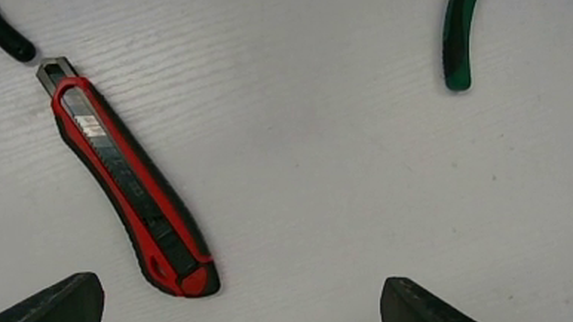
Compared with 2 in, is the red-and-black utility knife at (175,261) narrower? Answer yes or no.
Answer:
yes
Which direction must the red-and-black utility knife at (175,261) be moved, horizontally, to be centred in the photograph?
Answer:
right
